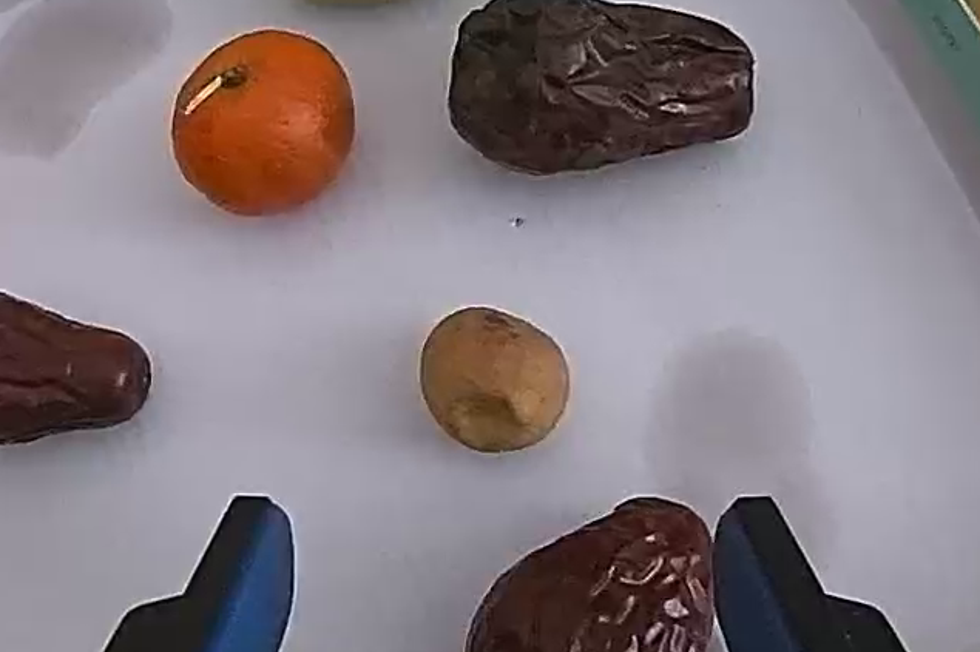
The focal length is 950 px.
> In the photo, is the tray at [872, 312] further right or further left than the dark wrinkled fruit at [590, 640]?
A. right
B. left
A
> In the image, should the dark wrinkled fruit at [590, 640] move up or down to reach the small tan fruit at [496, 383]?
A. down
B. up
B
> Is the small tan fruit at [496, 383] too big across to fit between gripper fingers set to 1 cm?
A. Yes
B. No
A
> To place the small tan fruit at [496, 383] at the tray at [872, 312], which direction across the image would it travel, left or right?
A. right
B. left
A
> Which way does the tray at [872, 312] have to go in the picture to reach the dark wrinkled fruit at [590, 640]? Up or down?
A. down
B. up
A
